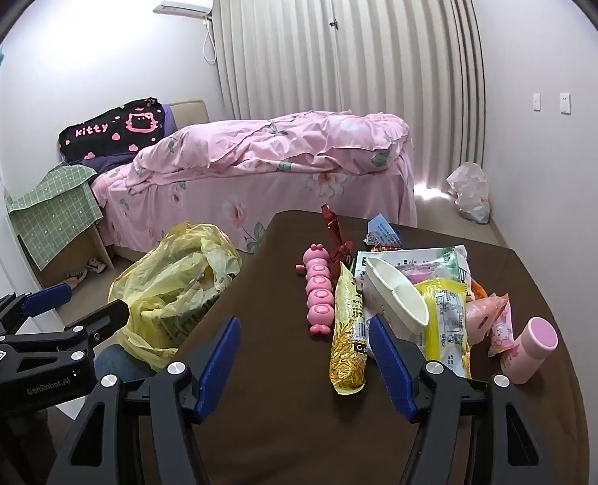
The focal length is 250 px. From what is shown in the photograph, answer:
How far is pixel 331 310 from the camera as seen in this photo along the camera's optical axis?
10.43 inches

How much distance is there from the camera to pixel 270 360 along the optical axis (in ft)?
0.757

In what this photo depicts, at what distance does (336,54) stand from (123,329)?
8.207 ft

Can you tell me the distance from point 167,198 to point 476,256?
1.029 metres

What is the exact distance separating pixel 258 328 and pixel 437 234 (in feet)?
1.312

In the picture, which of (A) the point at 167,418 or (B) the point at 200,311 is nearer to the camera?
(A) the point at 167,418

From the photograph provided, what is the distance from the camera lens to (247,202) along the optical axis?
722 millimetres

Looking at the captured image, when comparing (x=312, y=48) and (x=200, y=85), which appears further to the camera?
(x=200, y=85)

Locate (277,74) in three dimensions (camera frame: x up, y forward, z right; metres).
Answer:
(1.738, 2.123, -0.230)

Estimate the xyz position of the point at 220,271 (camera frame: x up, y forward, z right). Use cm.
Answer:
(-4.4, 37.1, -12.2)

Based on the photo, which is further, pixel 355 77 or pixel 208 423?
pixel 355 77

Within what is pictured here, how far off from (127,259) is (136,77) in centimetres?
165.9

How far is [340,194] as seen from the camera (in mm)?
591

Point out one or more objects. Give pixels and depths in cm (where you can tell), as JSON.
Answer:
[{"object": "pink caterpillar toy", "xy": [317, 293], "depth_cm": 28.5}, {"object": "clear plastic bag", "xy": [469, 191]}, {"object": "pink bottle", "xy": [529, 349]}, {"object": "red wrapper", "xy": [335, 237], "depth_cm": 32.8}, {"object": "yellow packet", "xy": [447, 321], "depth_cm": 17.7}, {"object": "gold snack wrapper", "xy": [347, 341], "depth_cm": 20.6}]

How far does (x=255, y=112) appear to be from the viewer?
243.7cm

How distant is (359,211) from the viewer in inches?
23.14

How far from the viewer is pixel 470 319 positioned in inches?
7.15

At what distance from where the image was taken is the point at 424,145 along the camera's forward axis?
6.247 ft
